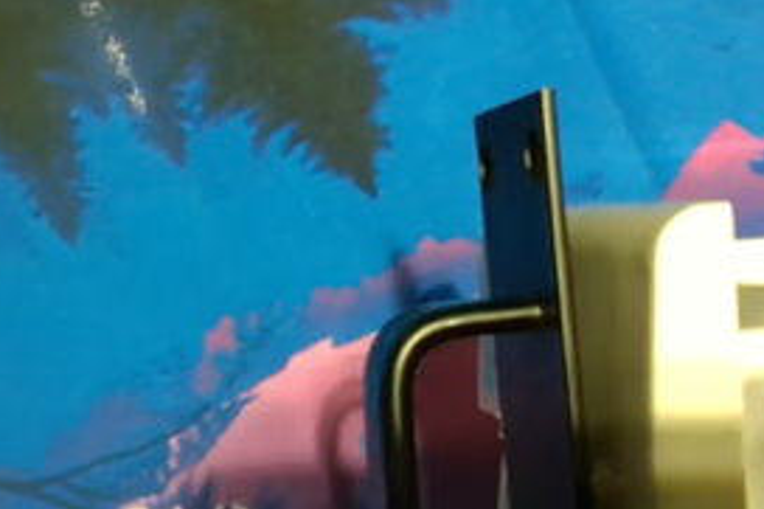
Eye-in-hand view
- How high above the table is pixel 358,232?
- 0.0 centimetres.
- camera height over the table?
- 37.5 centimetres.
